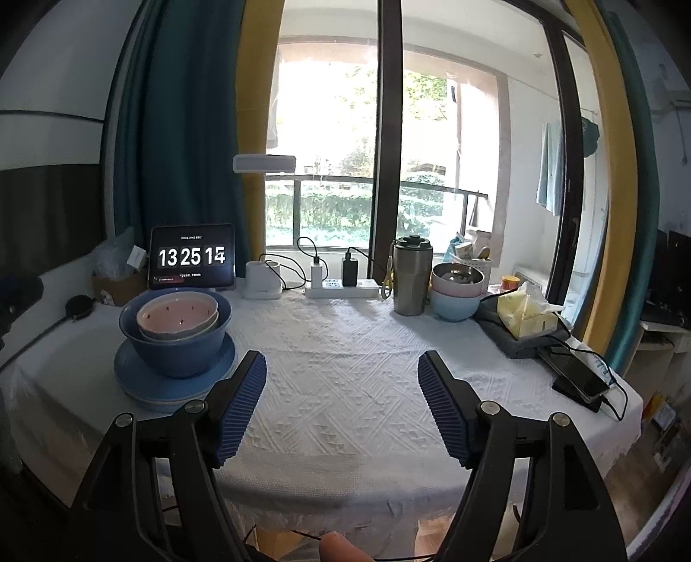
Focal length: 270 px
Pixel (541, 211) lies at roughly 1.99 metres from the camera.
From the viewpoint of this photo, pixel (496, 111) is 1.75 metres away.
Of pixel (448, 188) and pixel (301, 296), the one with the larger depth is pixel (448, 188).
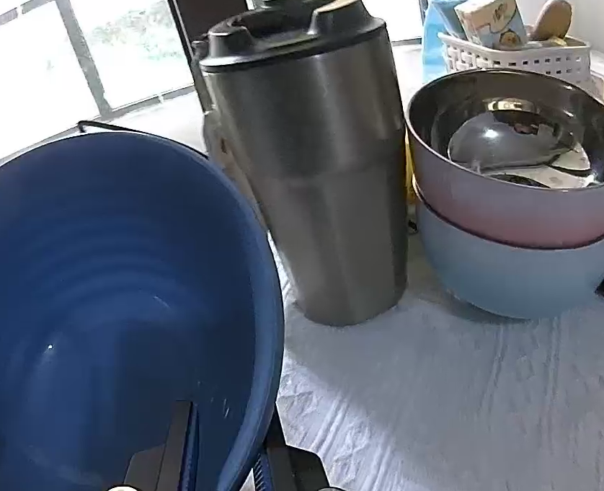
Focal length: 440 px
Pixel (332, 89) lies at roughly 0.17 metres from the camera.
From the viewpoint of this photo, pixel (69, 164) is 0.16 metres away.
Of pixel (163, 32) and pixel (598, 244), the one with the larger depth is pixel (163, 32).
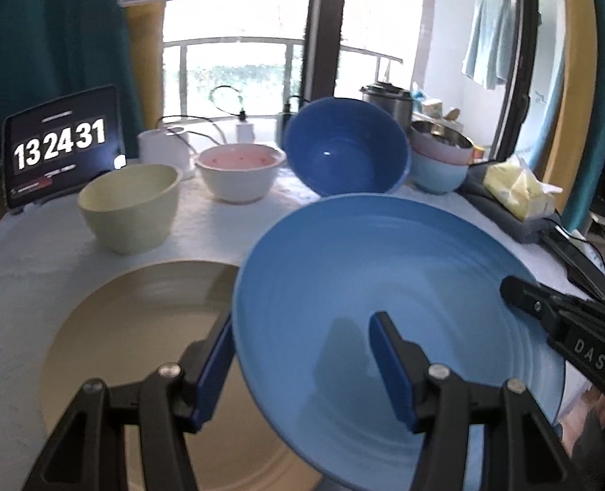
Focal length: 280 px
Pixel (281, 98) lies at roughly 1.87 metres from the camera.
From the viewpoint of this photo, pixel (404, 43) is 1.76 metres away.
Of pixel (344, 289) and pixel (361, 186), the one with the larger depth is pixel (361, 186).
